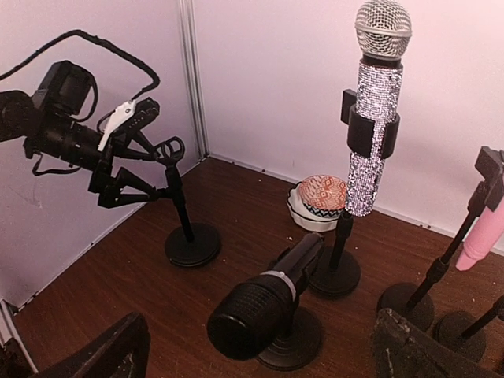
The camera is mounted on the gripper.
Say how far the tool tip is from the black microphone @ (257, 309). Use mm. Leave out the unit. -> 56
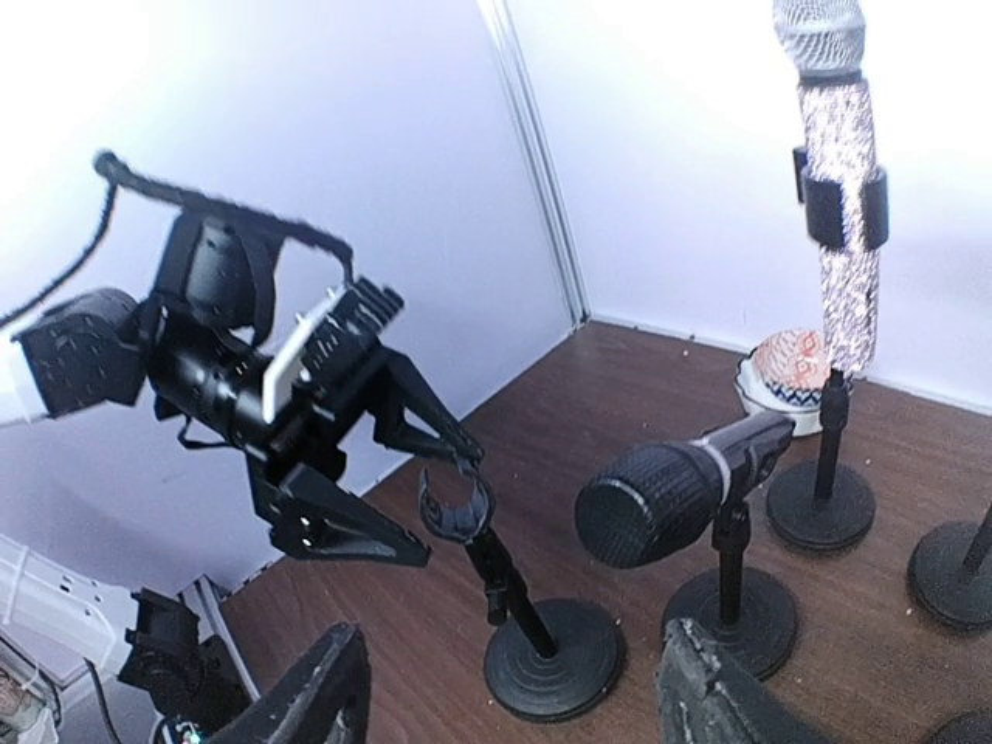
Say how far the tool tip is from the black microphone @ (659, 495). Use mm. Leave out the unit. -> 96
